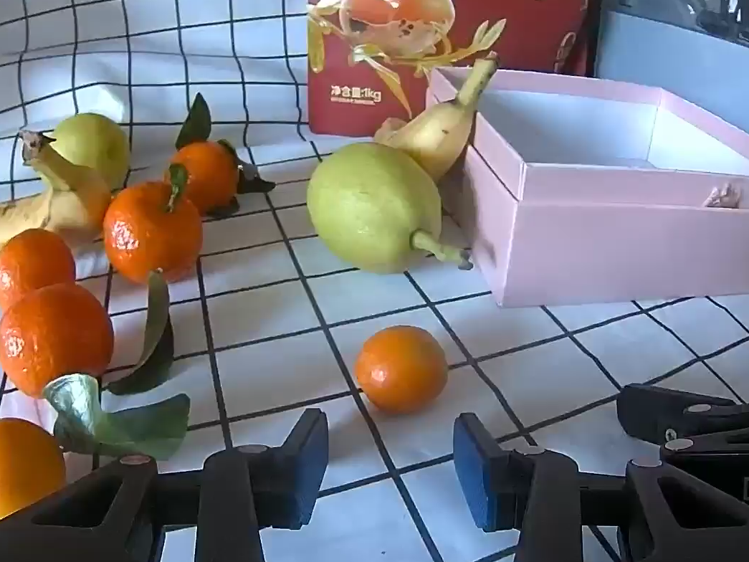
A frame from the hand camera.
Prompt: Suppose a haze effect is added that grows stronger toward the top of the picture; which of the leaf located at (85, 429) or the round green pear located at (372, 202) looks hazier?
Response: The round green pear

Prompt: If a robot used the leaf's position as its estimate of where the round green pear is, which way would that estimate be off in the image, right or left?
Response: Left

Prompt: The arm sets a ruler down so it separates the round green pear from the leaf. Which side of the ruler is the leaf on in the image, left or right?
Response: Left

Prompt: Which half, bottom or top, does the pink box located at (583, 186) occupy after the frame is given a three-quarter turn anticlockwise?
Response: Bottom

